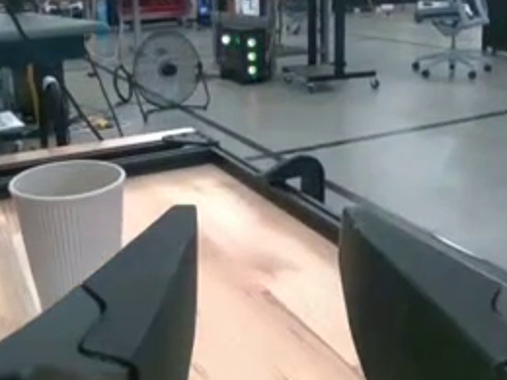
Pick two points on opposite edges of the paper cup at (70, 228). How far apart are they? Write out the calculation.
Actual span ~ 7.1 cm
Opposite edges: (24, 241), (124, 215)
Apparent span = sqrt((124 - 24)**2 + (241 - 215)**2) = 103 px
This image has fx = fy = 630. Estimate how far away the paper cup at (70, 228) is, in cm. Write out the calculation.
Distance from the camera = focal length * actual span / apparent span = 630 * 7.1 / 103 = 43.4 cm
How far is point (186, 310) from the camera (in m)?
0.089
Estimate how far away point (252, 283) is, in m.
0.508
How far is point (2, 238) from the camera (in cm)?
60.7
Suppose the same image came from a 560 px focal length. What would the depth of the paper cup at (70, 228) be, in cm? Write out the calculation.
Distance from the camera = focal length * actual span / apparent span = 560 * 7.1 / 103 = 38.6 cm
